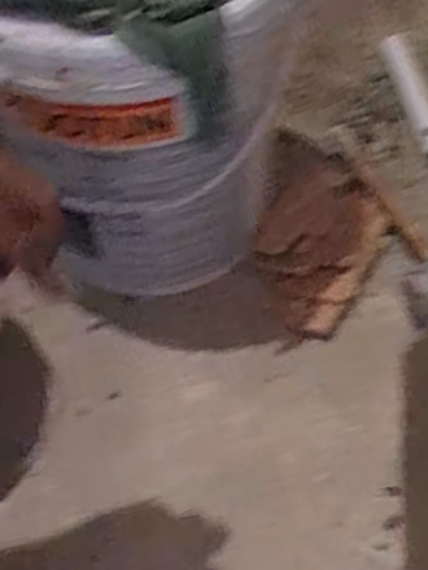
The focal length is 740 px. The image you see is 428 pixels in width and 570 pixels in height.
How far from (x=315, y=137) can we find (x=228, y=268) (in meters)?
0.225

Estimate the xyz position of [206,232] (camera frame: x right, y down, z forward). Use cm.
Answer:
(-0.7, -5.3, 74.5)

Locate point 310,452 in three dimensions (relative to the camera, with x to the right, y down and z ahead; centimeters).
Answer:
(9.1, 15.7, 69.7)

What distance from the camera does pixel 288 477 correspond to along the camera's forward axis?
68.8 centimetres

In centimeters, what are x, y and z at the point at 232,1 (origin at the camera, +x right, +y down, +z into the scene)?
(1.4, -21.5, 55.5)

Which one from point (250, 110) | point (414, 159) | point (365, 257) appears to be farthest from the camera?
point (414, 159)

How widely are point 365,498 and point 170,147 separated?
0.356m

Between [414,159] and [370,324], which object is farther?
[414,159]

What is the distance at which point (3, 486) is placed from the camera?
71.9 cm

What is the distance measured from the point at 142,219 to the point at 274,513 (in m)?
0.300

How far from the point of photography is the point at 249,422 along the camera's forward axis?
726 millimetres

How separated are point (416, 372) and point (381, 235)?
0.183 meters

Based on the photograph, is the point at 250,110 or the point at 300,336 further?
the point at 300,336

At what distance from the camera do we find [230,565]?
649mm

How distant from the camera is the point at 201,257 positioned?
783mm

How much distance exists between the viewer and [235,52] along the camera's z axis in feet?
1.879

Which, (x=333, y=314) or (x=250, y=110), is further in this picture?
(x=333, y=314)

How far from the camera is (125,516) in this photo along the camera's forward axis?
686 millimetres

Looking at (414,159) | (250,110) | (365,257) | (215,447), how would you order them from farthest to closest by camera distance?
(414,159) → (365,257) → (215,447) → (250,110)

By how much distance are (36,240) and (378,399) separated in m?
0.375

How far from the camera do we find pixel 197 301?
818 millimetres

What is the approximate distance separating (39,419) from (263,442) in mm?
223

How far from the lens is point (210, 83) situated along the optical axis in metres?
0.585
